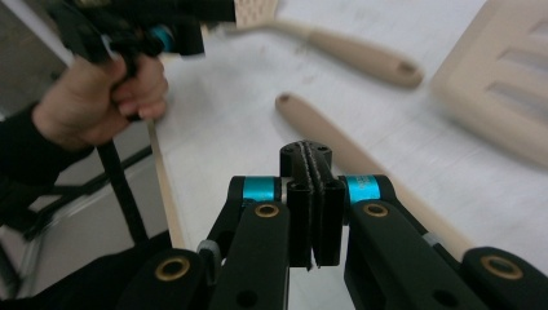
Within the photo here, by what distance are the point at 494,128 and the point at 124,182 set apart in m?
0.389

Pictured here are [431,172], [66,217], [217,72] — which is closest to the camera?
[431,172]

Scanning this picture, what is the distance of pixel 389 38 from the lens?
0.242 metres

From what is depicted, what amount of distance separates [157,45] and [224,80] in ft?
0.378

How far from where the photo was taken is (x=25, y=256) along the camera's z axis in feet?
4.251

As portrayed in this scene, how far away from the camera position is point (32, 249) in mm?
1333

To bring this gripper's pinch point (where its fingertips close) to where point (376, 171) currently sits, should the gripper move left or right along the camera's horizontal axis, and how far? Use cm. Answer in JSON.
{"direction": "right", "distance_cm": 4.8}

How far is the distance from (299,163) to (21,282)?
1.686 meters

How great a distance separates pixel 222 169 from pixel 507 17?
0.613ft

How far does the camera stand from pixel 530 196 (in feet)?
0.408

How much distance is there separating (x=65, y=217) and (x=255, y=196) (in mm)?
1764

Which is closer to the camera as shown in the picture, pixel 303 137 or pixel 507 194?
pixel 507 194

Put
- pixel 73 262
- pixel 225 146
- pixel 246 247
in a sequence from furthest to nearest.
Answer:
pixel 73 262 > pixel 225 146 > pixel 246 247

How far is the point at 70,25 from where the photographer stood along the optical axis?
18.1 cm

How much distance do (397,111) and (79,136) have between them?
284mm

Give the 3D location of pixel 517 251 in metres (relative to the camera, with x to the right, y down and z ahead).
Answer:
(0.099, 0.039, 0.114)

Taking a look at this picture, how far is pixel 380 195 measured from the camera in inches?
3.15

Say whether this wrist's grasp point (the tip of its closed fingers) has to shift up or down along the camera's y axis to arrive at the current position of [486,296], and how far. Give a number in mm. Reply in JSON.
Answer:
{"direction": "down", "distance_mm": 17}

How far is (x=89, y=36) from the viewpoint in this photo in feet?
0.577

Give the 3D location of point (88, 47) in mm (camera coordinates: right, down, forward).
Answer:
(-117, -68, 176)

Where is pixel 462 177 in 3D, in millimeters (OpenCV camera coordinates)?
(95, 12, 141)

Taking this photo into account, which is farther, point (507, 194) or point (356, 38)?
point (356, 38)

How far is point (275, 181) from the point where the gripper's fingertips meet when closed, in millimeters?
25

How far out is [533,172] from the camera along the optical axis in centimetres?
13.1

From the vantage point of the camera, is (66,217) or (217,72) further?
(66,217)

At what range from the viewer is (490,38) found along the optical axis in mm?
141

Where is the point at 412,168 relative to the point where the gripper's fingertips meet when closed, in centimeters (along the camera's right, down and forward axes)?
(6.8, -0.1, 4.2)
